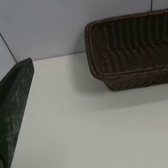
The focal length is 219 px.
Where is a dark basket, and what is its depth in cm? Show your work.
Position in the image: (152, 46)
Opposite edges: (149, 10), (161, 84)
Size in the image = sqrt((161 - 149)^2 + (84 - 10)^2) = 75 px
Real size ≈ 19.1 cm
Distance = focal length * real size / size in the image = 219 * 19.1 / 75 = 55.8 cm
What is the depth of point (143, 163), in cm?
42.1
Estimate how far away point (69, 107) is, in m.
0.531
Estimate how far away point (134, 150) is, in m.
0.439
